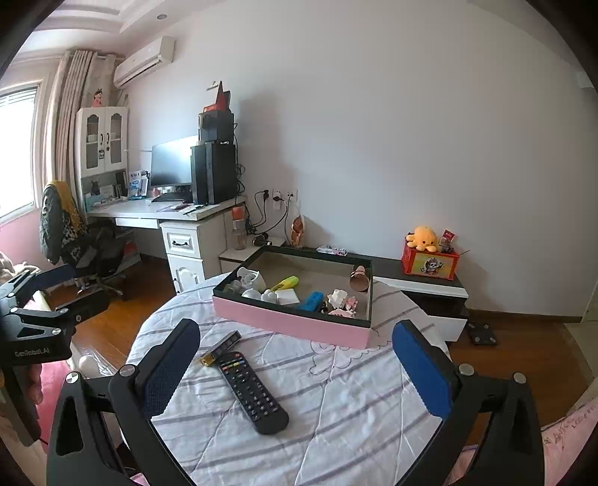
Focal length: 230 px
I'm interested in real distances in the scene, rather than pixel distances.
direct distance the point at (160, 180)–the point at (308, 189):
116.4cm
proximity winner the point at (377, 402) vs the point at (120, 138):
The point at (377, 402)
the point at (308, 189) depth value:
142.4cm
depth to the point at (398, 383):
26.9cm
